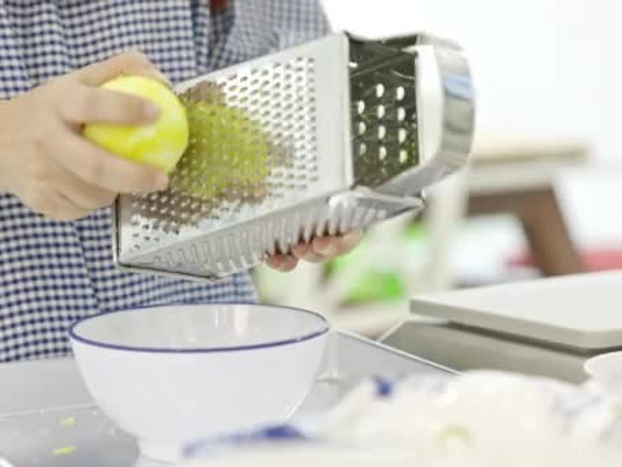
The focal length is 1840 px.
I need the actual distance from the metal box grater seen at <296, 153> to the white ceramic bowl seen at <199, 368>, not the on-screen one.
14.5 centimetres

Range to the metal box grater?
108.0 centimetres

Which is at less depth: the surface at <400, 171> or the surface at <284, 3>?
the surface at <400, 171>

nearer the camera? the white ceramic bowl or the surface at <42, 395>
the white ceramic bowl

